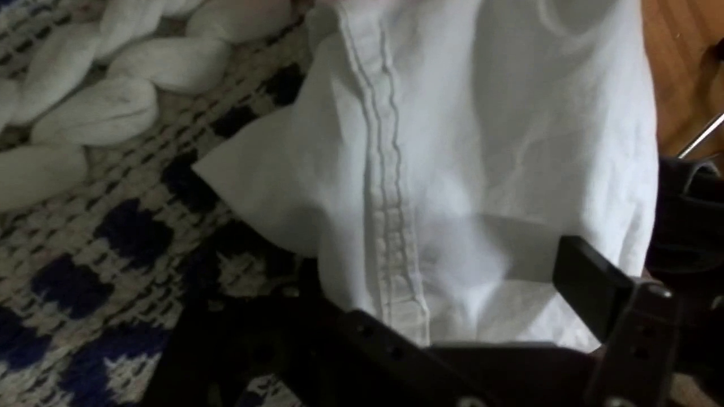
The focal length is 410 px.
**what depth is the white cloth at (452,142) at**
5.2 inches

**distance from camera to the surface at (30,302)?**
4.5 inches

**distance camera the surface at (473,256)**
5.5 inches

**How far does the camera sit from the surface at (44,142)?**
4.3 inches

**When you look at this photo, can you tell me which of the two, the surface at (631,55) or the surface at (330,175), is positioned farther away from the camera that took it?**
The surface at (631,55)

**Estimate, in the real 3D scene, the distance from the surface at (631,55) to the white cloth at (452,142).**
2.8 inches

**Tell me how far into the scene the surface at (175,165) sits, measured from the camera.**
4.7 inches

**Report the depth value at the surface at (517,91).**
5.4 inches

